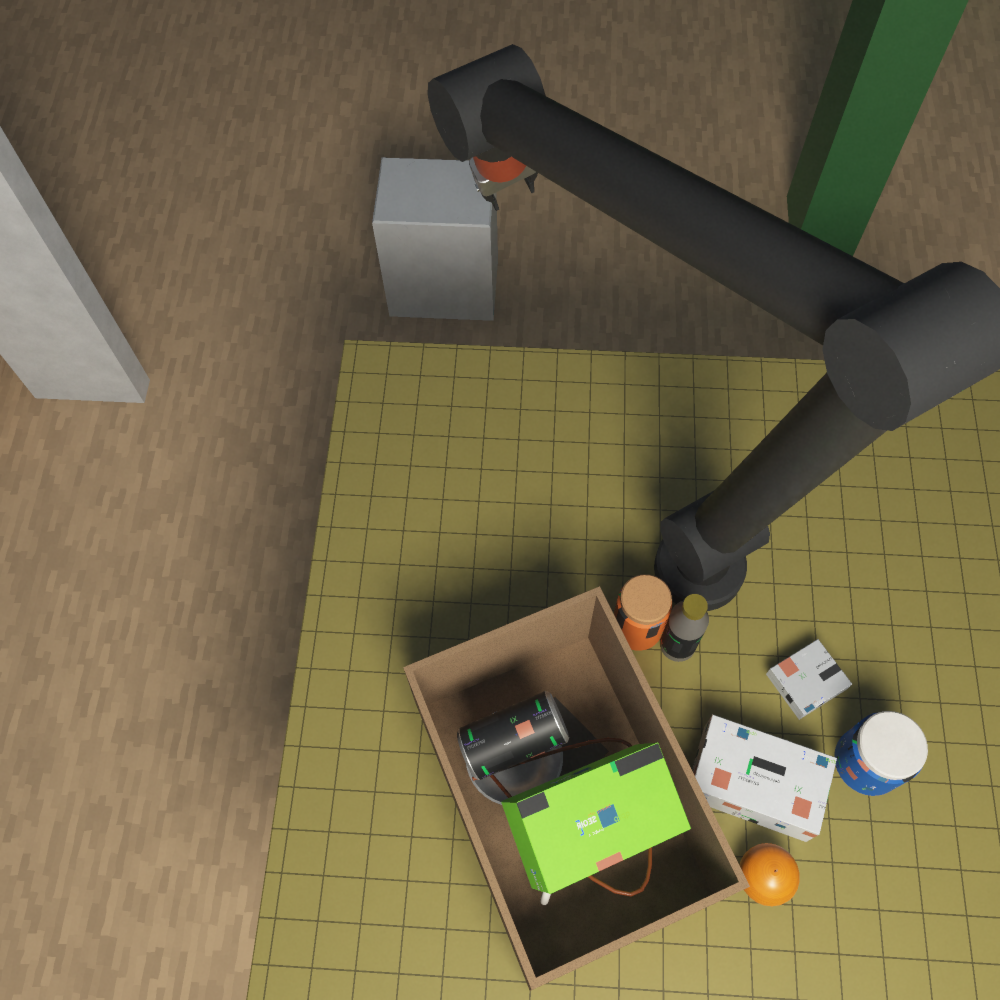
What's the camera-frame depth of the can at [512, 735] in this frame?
1.22 m
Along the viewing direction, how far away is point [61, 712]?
2.18 m
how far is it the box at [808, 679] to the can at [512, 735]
0.43 m
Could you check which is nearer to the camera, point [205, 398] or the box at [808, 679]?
the box at [808, 679]
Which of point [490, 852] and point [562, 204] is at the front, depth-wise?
point [490, 852]
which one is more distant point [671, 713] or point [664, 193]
point [671, 713]
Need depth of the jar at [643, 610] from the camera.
1.33 m
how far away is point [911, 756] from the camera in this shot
1.26 m
